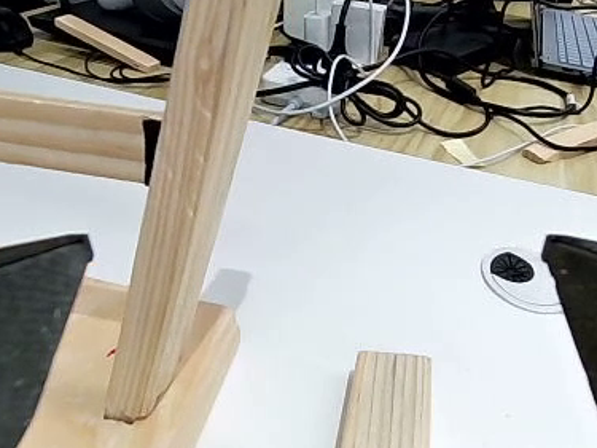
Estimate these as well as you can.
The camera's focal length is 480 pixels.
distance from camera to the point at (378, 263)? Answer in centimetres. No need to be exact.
about 31 centimetres
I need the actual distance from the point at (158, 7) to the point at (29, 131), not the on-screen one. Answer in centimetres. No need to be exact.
about 50 centimetres
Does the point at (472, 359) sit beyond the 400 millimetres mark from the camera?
no
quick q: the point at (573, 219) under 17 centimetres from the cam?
no
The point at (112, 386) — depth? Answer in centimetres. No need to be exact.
about 19 centimetres
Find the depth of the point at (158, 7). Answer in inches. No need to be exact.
about 24 inches
